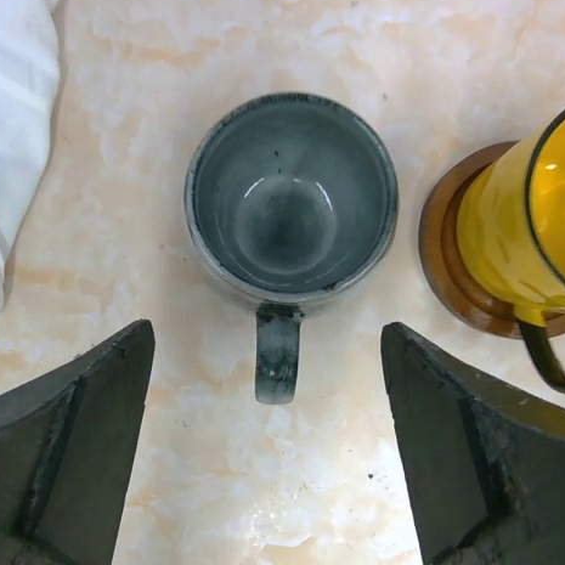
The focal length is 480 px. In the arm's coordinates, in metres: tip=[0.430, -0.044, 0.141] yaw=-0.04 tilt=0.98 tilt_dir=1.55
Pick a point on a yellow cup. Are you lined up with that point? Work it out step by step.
Yellow cup: pixel (552, 227)
Going straight down, the gripper lands at: (271, 333)
Gap right in the image ≈ 0.150 m
Gap up in the image ≈ 0.056 m
Image right, in the arm's axes = (cos(yaw), sin(yaw)) = (cos(-0.04), sin(-0.04)) = (0.999, -0.040)
Image up, in the arm's axes = (-sin(yaw), cos(yaw)) = (0.040, 0.999)
Move = gap right × image right + gap up × image up = 0.150 × (0.999, -0.040) + 0.056 × (0.040, 0.999) = (0.152, 0.050) m
Goal = tip + move = (0.430, -0.044) + (0.152, 0.050) = (0.582, 0.006) m
Distance to move = √(0.152² + 0.050²) = 0.160 m
Lined up (within 0.02 m)? 0.160 ≥ 0.02, so no
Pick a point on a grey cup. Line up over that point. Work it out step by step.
Grey cup: pixel (292, 195)
Going straight down, the gripper lands at: (271, 333)
Gap right in the image ≈ 0.009 m
Gap up in the image ≈ 0.072 m
Image right, in the arm's axes = (cos(yaw), sin(yaw)) = (cos(-0.04), sin(-0.04)) = (0.999, -0.040)
Image up, in the arm's axes = (-sin(yaw), cos(yaw)) = (0.040, 0.999)
Move = gap right × image right + gap up × image up = 0.009 × (0.999, -0.040) + 0.072 × (0.040, 0.999) = (0.012, 0.072) m
Goal = tip + move = (0.430, -0.044) + (0.012, 0.072) = (0.442, 0.028) m
Distance to move = √(0.012² + 0.072²) = 0.073 m
Lined up before moving (within 0.02 m)? 0.073 ≥ 0.02, so no
